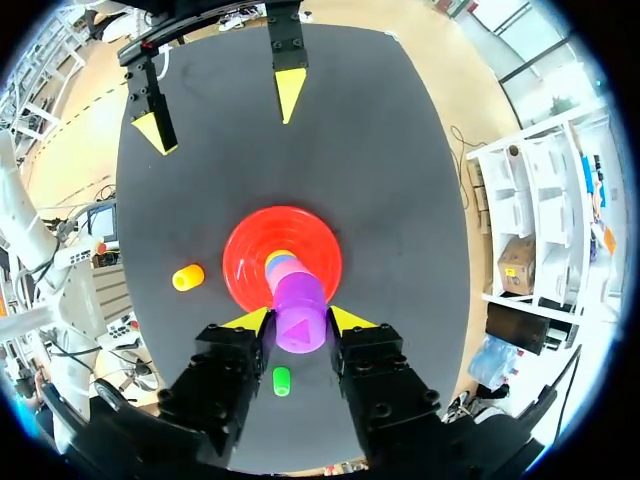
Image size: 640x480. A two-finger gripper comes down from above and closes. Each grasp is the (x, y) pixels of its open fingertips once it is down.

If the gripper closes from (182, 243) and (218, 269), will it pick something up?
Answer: No

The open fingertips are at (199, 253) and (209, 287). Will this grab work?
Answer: No

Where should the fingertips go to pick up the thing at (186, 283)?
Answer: [[183, 260], [197, 292]]

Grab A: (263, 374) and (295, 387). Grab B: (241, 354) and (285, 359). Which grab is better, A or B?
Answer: A

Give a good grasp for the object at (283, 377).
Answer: [[267, 379], [296, 379]]

